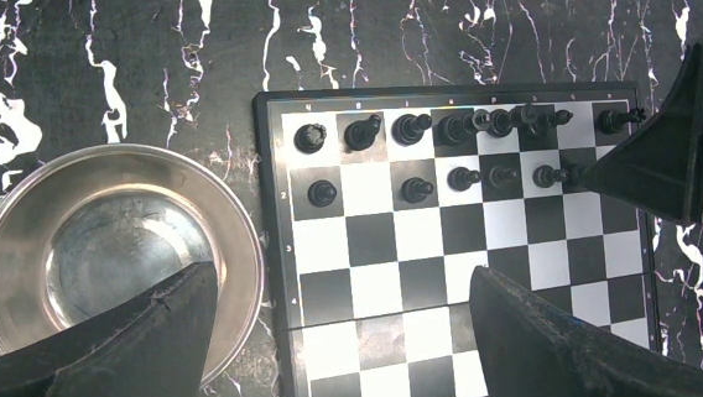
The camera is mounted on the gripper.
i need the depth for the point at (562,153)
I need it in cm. It's roughly 37.5 centimetres from the lens.
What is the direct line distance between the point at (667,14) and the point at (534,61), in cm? Roughly 13.3 centimetres.
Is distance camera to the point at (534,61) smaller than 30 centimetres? No.
